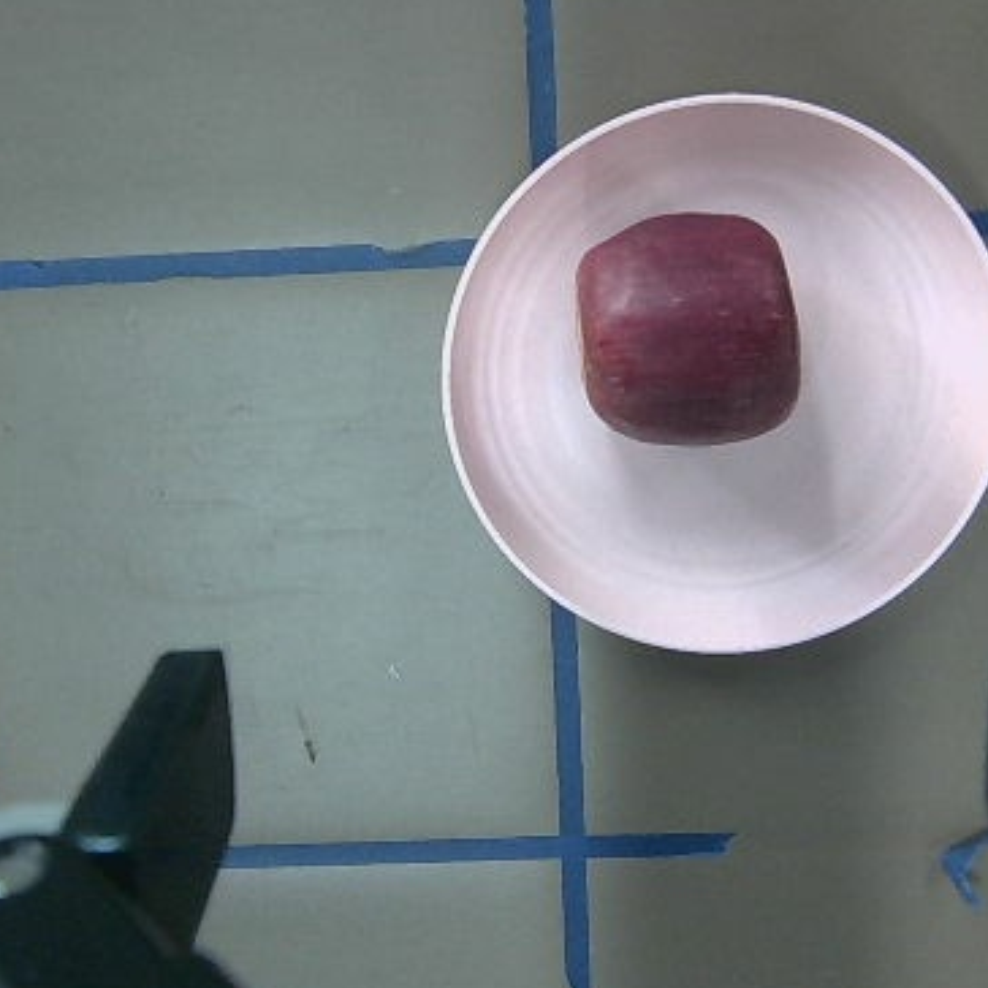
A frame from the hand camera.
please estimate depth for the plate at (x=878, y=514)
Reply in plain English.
It's 18.2 inches away.

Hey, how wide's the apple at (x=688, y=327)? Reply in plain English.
2.6 inches or so.

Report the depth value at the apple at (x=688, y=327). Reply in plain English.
Roughly 15.0 inches.

